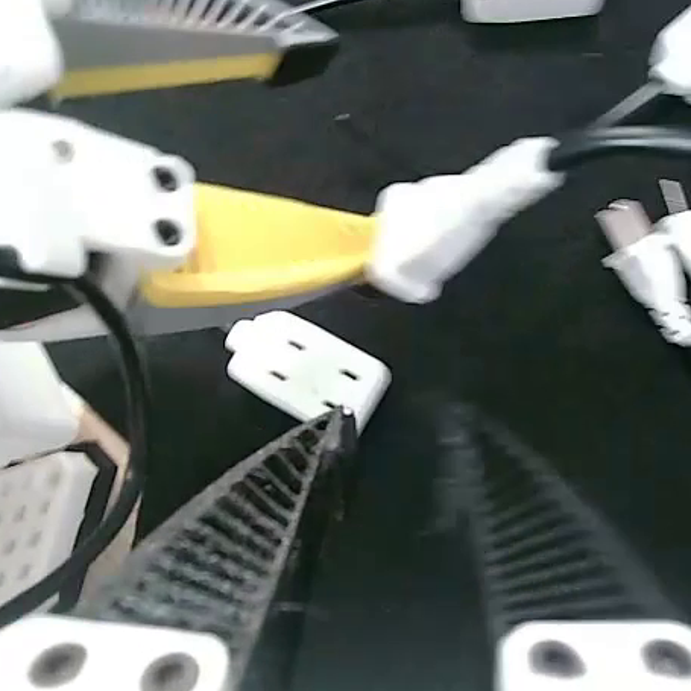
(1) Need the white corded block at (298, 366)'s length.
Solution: 2.3 inches
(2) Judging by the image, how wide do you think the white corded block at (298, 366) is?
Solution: 1.2 inches
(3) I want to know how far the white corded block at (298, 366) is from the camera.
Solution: 9.4 inches
